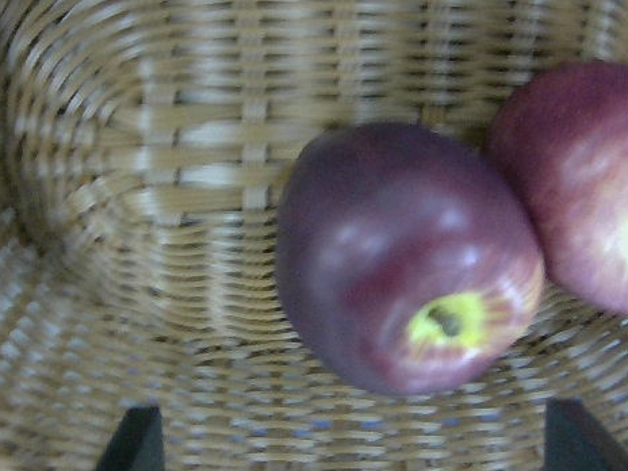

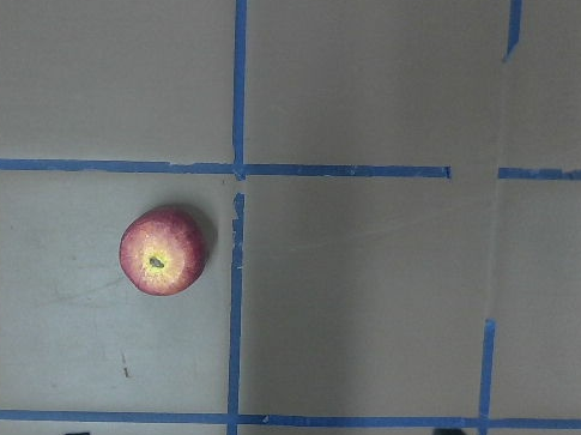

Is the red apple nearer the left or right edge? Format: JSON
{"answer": "left"}
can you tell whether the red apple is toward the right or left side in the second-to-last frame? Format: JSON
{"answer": "right"}
